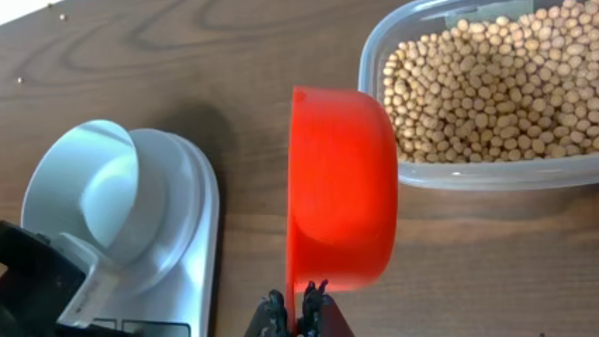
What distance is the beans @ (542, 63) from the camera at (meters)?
0.260 m

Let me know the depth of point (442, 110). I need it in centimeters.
26.8 cm

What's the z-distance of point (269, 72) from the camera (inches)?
15.9 in

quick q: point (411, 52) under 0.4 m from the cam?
yes

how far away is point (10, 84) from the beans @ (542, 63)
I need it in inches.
24.0 in

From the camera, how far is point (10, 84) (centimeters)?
58.3 cm

